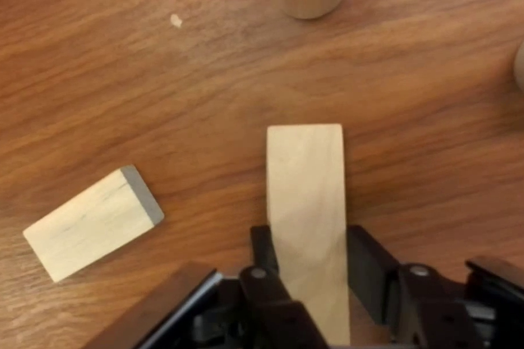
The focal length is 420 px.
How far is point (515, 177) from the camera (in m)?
0.163
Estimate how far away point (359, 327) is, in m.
0.188
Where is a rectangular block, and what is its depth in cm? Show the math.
Position in the image: (113, 211)
Endpoints: (38, 258), (148, 190)
Size in the image = sqrt((148 - 38)^2 + (258 - 190)^2) = 129 px
True size: about 6.3 cm
Distance from the camera = focal length * true size / size in the image = 420 * 6.3 / 129 = 20.5 cm
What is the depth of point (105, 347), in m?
0.094
